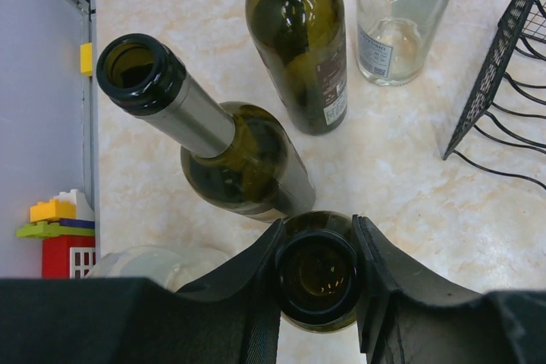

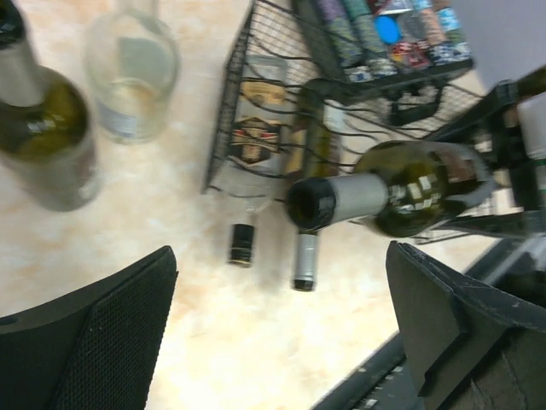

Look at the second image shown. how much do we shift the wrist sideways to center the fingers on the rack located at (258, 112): Left: 1.4 inches
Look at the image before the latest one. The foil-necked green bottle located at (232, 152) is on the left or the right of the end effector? Left
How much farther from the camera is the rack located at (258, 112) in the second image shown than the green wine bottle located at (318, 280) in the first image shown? 13.7 inches
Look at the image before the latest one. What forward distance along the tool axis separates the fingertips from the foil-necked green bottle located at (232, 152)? 2.0 inches
